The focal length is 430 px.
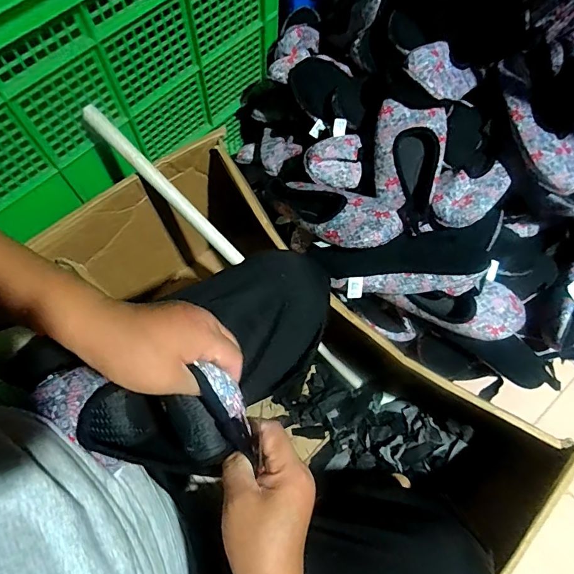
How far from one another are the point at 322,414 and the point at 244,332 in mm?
415

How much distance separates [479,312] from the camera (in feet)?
2.077

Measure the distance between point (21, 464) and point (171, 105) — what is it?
67.2 centimetres

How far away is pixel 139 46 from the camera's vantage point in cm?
64.9

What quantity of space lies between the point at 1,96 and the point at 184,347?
0.468m

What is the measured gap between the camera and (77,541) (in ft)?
0.870

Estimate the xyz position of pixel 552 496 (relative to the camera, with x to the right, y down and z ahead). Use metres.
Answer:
(0.338, 0.267, 0.532)

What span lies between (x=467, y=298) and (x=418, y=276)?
93 mm

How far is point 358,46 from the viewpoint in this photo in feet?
2.535

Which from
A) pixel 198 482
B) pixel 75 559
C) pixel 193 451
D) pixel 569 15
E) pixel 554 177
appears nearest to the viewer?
pixel 75 559

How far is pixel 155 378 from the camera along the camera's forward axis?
0.302 metres

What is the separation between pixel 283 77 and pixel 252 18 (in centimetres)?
12.4

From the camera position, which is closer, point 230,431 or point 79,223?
point 230,431

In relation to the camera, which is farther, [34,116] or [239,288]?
[34,116]

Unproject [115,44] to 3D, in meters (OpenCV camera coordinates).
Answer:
(-0.241, -0.340, 0.618)

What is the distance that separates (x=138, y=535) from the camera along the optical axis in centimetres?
34.5

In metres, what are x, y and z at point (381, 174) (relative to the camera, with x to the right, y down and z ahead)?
(0.148, -0.174, 0.677)

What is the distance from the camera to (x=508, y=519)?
543 millimetres

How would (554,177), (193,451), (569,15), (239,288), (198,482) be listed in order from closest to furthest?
(193,451) < (239,288) < (198,482) < (554,177) < (569,15)

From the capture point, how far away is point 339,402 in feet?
2.675

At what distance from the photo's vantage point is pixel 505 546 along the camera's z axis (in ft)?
1.688

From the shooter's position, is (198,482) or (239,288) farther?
(198,482)

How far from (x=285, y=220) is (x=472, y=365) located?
414 mm
